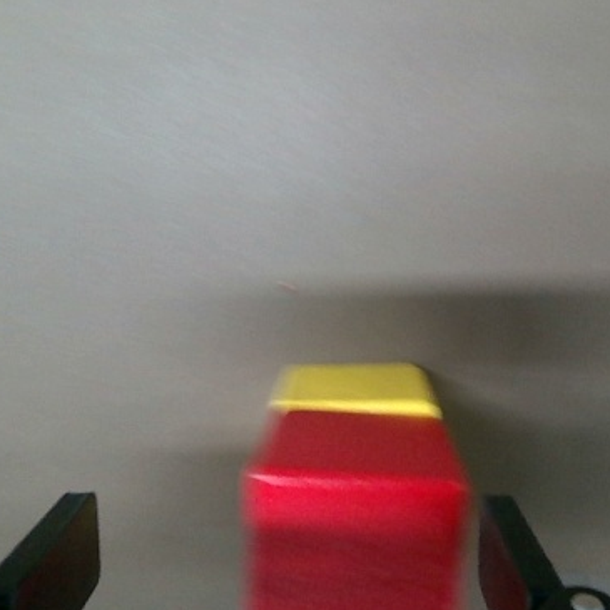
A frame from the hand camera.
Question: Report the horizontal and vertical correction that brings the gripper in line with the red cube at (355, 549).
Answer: 16 mm right; 4 mm down.

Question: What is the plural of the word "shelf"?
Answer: The plural of "shelf" is "shelves".

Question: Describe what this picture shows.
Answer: A red block is between two gripper fingers, with a yellow block just beyond it, over a plain grey surface.

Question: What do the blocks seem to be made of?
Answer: They look like painted wood, though they could be plastic.

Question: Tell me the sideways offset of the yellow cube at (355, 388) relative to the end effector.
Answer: 18 mm right.

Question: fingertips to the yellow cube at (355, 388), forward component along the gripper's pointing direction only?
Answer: 53 mm.

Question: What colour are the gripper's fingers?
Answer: The gripper's fingers look mostly black.

